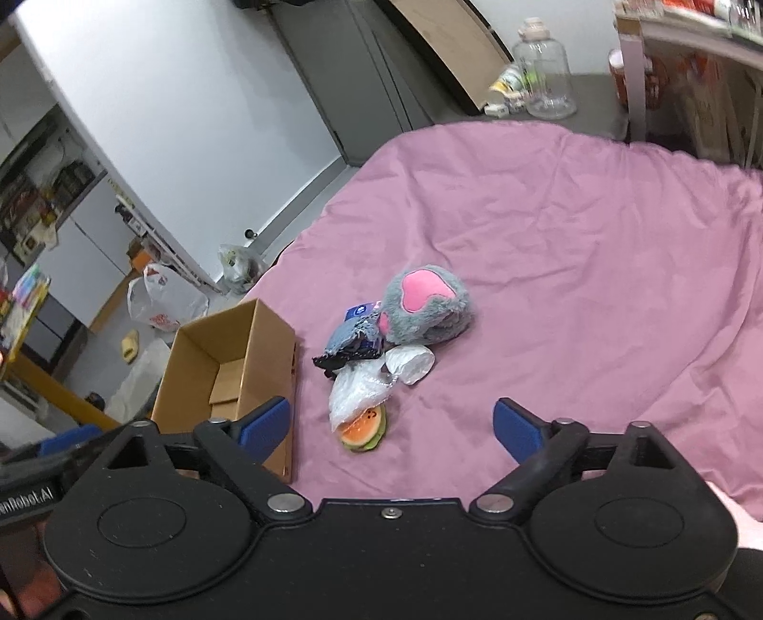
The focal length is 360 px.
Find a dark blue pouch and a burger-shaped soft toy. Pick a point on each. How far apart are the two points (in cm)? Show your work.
Dark blue pouch: pixel (351, 344), depth ~ 34.8 cm
Burger-shaped soft toy: pixel (363, 429), depth ~ 31.9 cm
Difference in the image plane ~ 7.9 cm
Depth difference = 34.8 - 31.9 = 2.9 cm
Distance = sqrt(difference in the image plane**2 + depth difference**2) = sqrt(7.9**2 + 2.9**2) = 8.4 cm
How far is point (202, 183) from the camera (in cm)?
118.2
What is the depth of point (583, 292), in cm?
32.6
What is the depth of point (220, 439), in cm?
7.7
